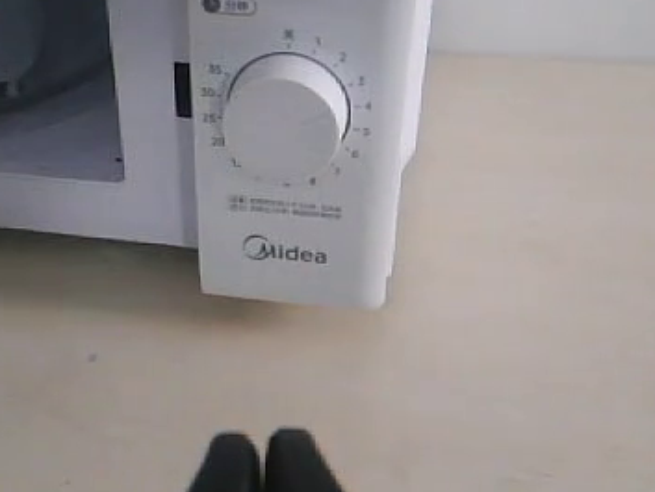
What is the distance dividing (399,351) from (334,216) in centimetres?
7.5

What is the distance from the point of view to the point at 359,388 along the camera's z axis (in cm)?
38.2

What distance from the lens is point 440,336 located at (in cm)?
41.1

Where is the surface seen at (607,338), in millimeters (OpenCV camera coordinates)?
(124, 41, 415)

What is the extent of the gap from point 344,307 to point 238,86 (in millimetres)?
137

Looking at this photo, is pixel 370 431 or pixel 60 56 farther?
pixel 60 56

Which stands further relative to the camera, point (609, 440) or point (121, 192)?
point (121, 192)

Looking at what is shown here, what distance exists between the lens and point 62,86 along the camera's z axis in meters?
0.47

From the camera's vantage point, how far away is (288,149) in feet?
1.09

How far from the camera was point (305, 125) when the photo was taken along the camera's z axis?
1.068ft

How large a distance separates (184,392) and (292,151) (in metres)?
0.11

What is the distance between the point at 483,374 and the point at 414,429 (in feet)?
0.15

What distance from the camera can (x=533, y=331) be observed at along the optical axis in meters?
0.42

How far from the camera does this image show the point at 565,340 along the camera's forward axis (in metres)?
0.41

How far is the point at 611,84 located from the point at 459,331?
0.30 m

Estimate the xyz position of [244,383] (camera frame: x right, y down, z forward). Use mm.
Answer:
(-35, 58, 380)

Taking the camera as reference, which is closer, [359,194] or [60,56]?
[359,194]

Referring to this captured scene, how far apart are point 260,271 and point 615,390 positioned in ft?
0.51

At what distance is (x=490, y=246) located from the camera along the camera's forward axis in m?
0.47

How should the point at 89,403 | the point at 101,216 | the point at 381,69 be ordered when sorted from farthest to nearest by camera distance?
the point at 101,216
the point at 89,403
the point at 381,69

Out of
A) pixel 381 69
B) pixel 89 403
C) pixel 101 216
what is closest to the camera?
pixel 381 69

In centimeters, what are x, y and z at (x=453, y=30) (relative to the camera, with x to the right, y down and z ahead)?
(8.9, -15.3, 66.2)

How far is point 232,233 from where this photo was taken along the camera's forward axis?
14.72 inches
